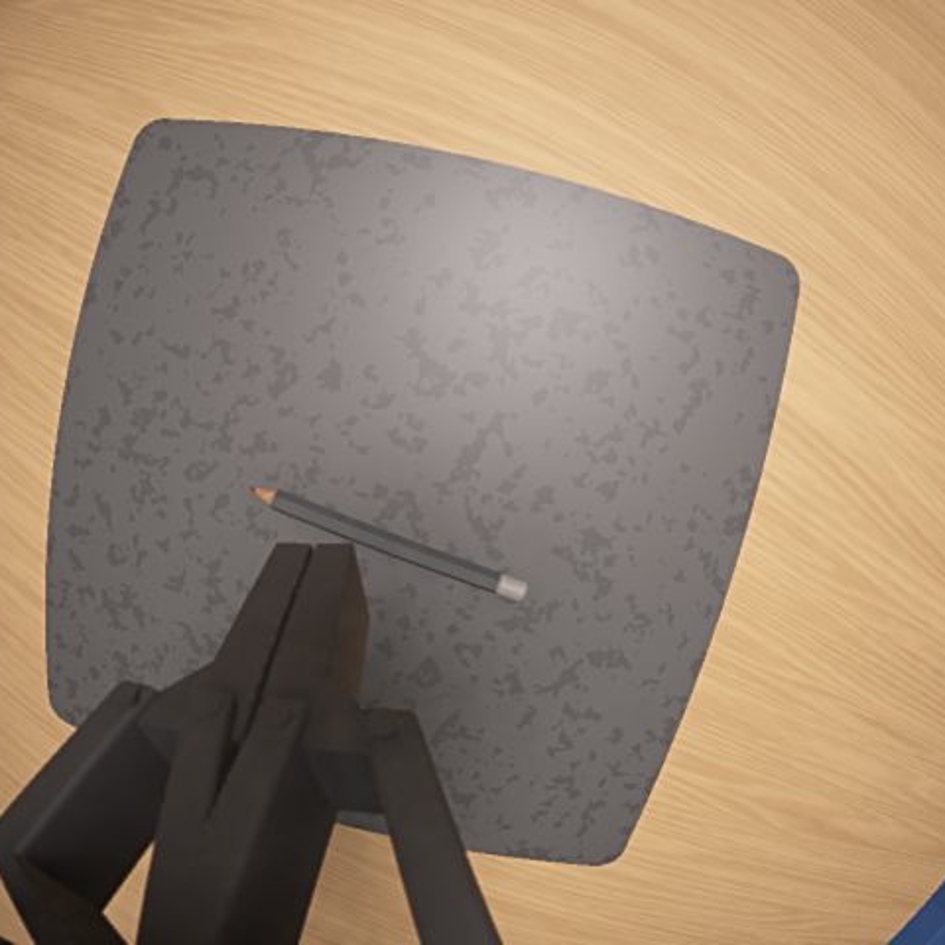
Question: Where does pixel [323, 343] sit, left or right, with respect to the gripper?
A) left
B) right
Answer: A

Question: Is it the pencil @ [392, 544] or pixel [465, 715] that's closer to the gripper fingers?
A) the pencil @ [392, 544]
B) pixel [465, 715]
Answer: A

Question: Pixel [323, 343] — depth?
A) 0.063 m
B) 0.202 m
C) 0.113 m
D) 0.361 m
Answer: B

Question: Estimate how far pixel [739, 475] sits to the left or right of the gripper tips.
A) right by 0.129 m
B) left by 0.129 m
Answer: A

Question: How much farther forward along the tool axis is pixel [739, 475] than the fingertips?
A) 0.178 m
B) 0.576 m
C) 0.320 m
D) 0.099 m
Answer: D

